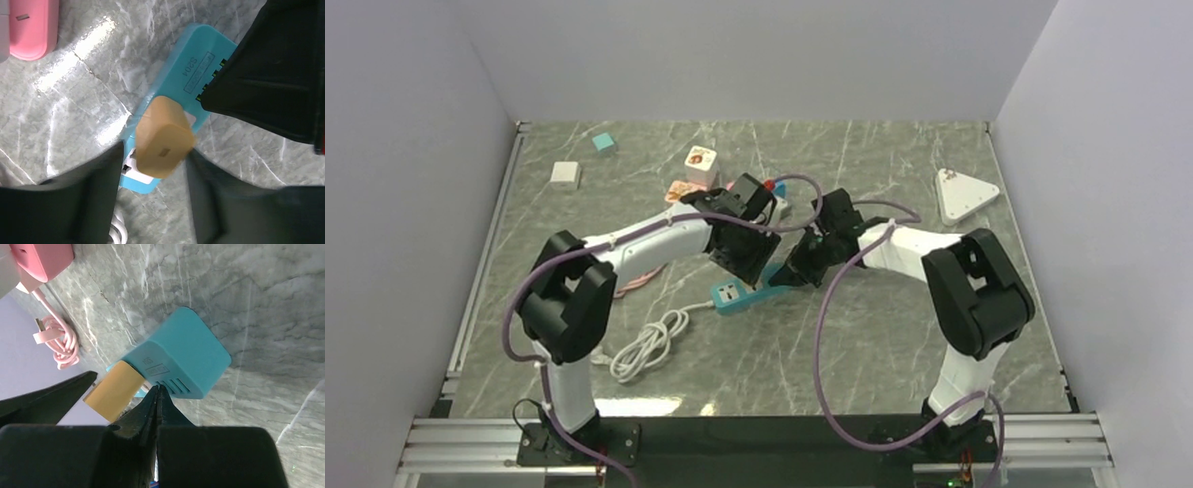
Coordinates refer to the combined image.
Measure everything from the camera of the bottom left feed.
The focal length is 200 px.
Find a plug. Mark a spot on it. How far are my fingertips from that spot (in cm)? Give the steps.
Where the fingertips would meet: pixel (159, 390), depth ≈ 14.9 cm
Plug: pixel (114, 389), depth ≈ 14.8 cm
Forward = object depth - fingertip depth = 14.8 - 14.9 = -0.1 cm
Right of the fingertips ≈ -3.3 cm
Down from the fingertips ≈ -0.1 cm
Straight-line distance = √(forward² + right² + down²) = √((-0.1)² + (-3.3)² + (-0.1)²) = 3.3 cm
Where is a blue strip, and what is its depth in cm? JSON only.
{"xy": [177, 363], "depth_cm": 10.7}
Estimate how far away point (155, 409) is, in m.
0.100
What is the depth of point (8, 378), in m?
0.586
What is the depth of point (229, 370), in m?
0.135
